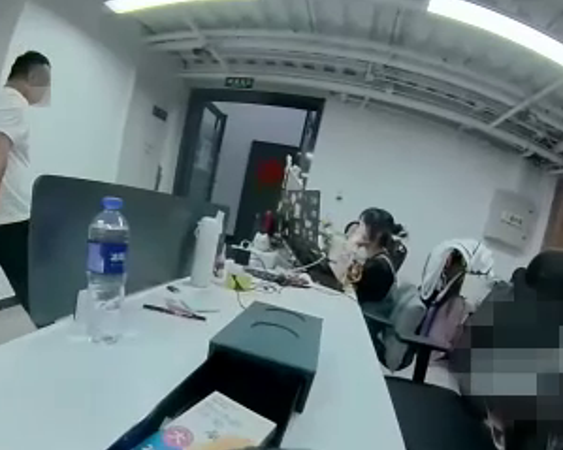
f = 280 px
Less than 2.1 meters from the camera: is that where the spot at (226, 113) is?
no
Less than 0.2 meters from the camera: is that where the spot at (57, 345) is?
no
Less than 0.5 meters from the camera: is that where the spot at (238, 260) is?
no
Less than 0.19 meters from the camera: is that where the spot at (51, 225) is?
no
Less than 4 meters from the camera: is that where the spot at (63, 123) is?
yes
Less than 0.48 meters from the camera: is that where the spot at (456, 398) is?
no
